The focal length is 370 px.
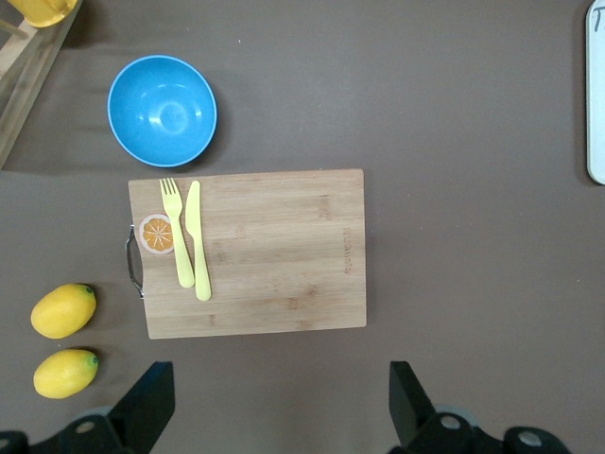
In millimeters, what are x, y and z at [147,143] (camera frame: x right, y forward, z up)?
(-209, 484, 116)

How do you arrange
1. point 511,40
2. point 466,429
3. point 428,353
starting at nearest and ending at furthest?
1. point 466,429
2. point 511,40
3. point 428,353

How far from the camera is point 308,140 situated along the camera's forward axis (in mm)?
520

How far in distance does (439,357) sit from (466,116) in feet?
1.23

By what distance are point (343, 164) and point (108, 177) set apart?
0.34 m

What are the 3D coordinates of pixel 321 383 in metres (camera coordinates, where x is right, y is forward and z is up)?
(0.026, 0.585, -0.244)

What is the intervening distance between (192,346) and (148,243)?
0.17m

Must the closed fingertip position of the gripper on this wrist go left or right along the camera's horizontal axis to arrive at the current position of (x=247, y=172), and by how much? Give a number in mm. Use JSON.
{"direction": "left", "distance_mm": 73}

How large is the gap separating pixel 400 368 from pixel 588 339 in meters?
0.63

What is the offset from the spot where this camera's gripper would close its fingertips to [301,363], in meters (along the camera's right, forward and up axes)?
(0.003, 0.413, -0.147)

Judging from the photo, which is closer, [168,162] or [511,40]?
[168,162]

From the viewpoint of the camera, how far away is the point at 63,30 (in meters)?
0.47

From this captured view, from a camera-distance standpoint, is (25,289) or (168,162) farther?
(25,289)

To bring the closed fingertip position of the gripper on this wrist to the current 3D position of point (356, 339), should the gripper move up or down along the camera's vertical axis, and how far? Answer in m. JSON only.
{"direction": "down", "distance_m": 0.107}

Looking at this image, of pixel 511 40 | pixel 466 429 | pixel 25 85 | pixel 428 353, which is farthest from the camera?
pixel 428 353

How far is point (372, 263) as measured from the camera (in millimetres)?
555

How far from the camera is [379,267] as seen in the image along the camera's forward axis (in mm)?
557

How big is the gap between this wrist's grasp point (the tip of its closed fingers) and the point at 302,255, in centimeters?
37.1

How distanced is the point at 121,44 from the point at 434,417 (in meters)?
0.57

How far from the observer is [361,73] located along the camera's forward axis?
508mm

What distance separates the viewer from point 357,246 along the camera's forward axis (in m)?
0.54

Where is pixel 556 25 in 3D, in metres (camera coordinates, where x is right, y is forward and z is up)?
(0.351, 0.509, 0.288)

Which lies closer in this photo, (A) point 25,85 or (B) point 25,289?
(A) point 25,85

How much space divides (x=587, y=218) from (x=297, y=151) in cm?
45.7

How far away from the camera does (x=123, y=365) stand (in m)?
0.57

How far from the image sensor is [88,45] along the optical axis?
1.598ft

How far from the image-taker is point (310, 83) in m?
0.51
